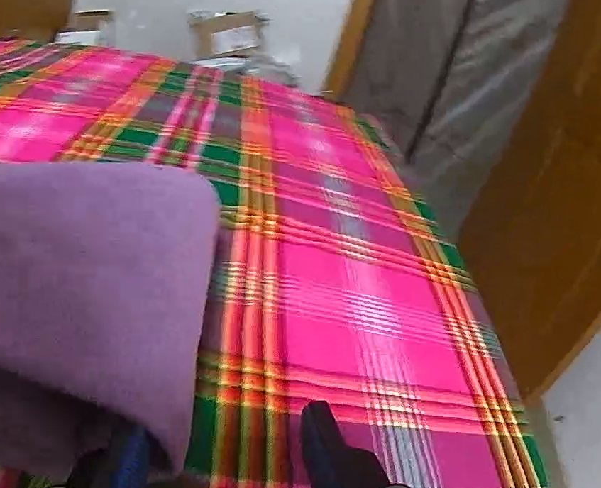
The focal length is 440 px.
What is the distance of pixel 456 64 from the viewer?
63.92 inches

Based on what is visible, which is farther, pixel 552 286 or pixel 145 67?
pixel 552 286

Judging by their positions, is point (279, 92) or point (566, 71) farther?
point (566, 71)

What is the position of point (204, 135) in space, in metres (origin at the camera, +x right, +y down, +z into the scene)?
(-0.087, -0.104, 0.394)

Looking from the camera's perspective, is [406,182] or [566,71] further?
[566,71]

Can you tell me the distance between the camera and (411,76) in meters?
1.665

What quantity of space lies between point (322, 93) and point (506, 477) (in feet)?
4.692

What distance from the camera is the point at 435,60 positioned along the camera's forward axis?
5.330 ft

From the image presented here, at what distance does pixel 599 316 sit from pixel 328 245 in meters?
0.975

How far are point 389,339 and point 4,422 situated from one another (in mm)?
191

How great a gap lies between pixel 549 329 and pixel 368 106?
3.645 ft

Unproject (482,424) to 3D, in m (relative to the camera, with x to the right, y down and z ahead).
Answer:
(0.099, 0.090, 0.201)

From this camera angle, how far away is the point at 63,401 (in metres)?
0.119

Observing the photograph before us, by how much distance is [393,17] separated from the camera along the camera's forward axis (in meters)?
1.539

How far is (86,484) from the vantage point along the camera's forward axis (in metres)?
0.069

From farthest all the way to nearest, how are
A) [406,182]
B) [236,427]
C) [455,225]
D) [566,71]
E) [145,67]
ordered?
1. [455,225]
2. [566,71]
3. [145,67]
4. [406,182]
5. [236,427]

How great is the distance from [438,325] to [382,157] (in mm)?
303

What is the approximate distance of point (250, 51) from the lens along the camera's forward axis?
123.7 centimetres

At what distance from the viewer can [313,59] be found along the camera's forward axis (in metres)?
1.398

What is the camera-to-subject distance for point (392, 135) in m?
1.807

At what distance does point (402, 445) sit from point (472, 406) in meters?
0.060

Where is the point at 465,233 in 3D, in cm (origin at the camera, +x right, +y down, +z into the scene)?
(76.9, -6.2, 191.8)

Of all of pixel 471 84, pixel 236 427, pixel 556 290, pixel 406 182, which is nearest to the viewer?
pixel 236 427
